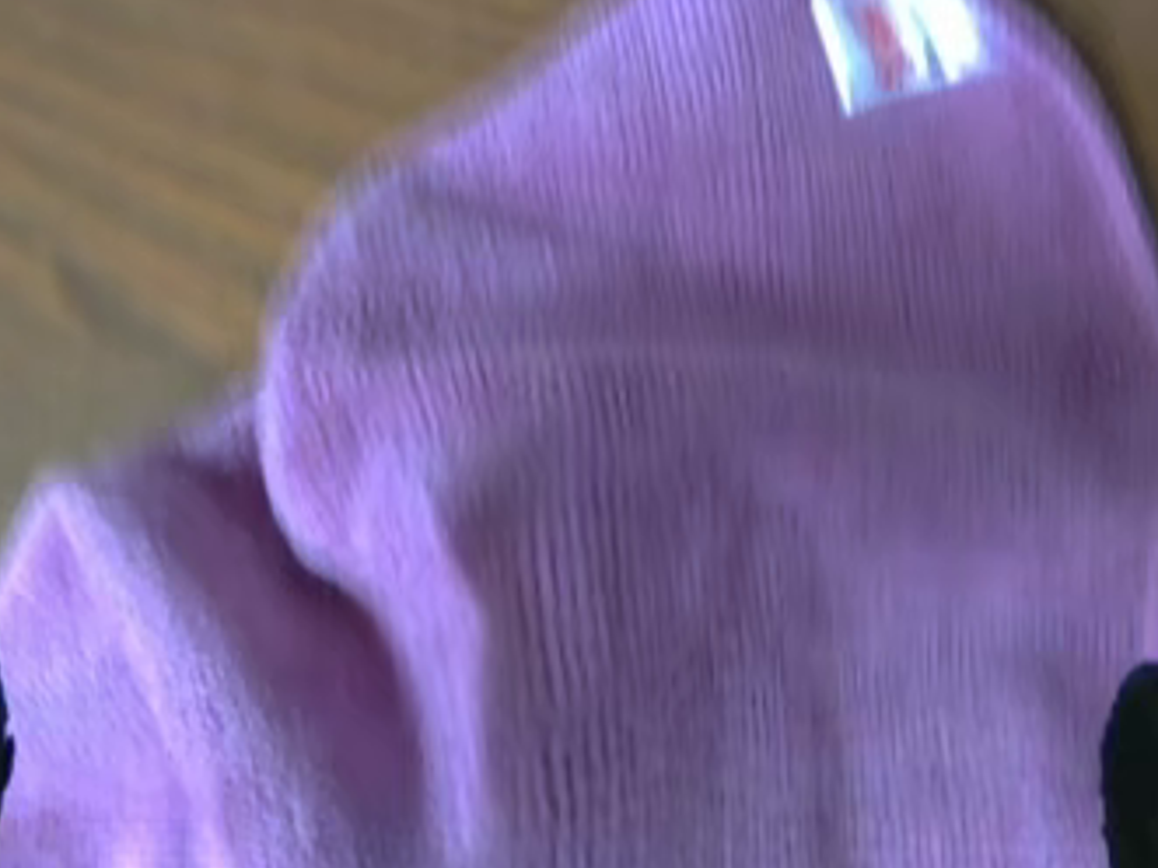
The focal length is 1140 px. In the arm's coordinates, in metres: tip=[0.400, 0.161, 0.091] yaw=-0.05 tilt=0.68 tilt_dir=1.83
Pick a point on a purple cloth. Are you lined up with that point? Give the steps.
Purple cloth: pixel (585, 642)
Going straight down, the gripper lands at: (685, 659)
Error right in the image ~ -0.015 m
Error up in the image ~ 0.003 m
Image right, in the arm's axes = (cos(yaw), sin(yaw)) = (cos(-0.05), sin(-0.05)) = (0.999, -0.050)
Image up, in the arm's axes = (-sin(yaw), cos(yaw)) = (0.050, 0.999)
Move = error right * image right + error up * image up = -0.015 * (0.999, -0.050) + 0.003 * (0.050, 0.999) = (-0.015, 0.004) m
Goal = tip + move = (0.400, 0.161) + (-0.015, 0.004) = (0.385, 0.165) m
Length of the move = sqrt((-0.015)**2 + 0.004**2) = 0.016 m
Lined up (within 0.02 m)? 0.016 < 0.02, so yes
